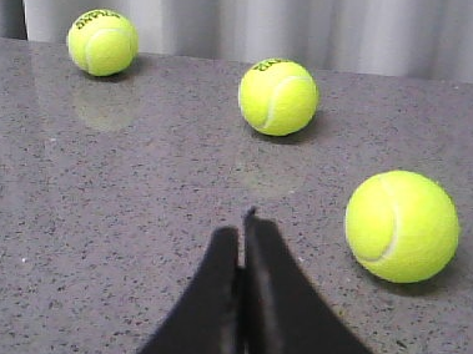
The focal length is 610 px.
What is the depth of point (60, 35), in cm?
71.6
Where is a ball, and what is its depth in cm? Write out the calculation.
Pixel: (401, 224)
Edge pixels: (345, 226), (459, 226)
Apparent size = 459 − 345 = 114 px
Real size ≈ 6.6 cm
Distance = focal length × real size / apparent size = 610 × 6.6 / 114 = 35.3 cm
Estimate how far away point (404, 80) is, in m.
0.650
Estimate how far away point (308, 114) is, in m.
0.519
